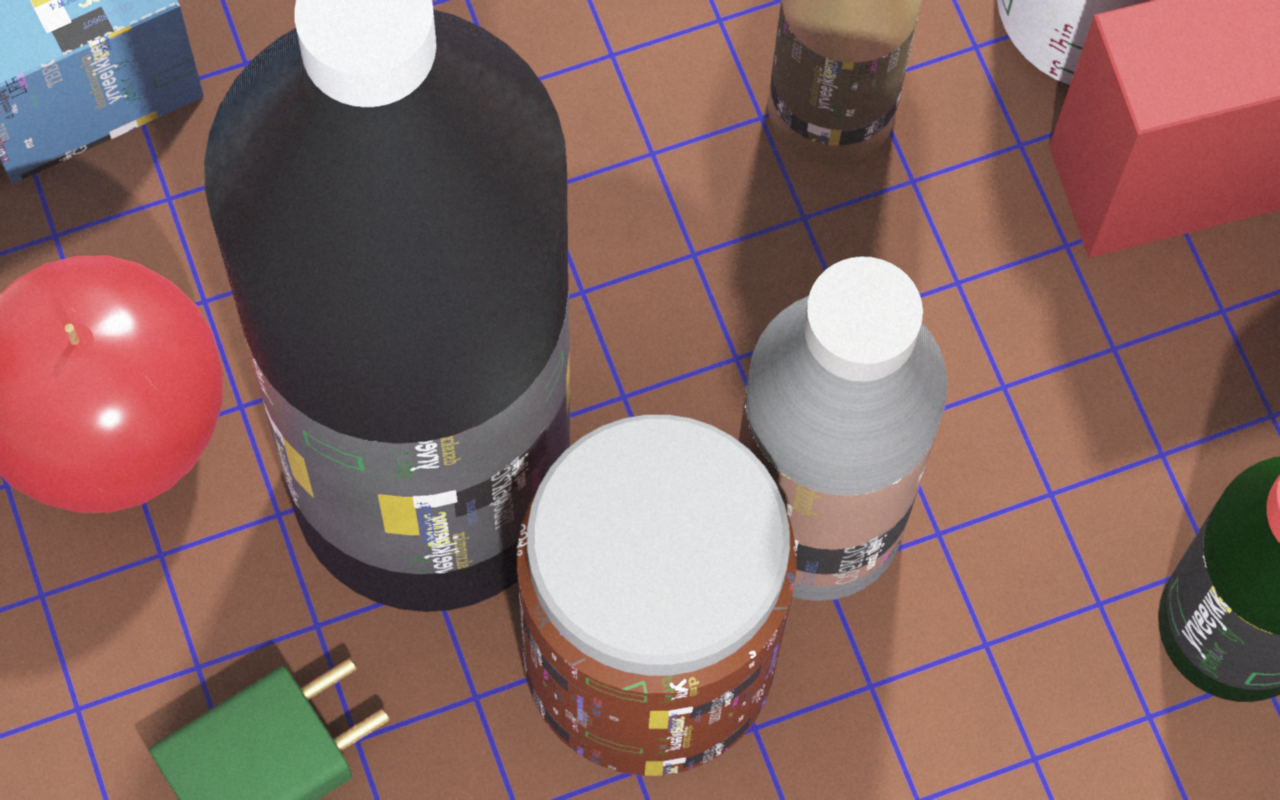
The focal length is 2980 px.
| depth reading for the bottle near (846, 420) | 80 centimeters |
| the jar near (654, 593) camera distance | 80 centimeters |
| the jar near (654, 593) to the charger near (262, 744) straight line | 16 centimeters |
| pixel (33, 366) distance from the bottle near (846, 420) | 25 centimeters |
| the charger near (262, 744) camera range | 89 centimeters |
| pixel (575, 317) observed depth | 96 centimeters |
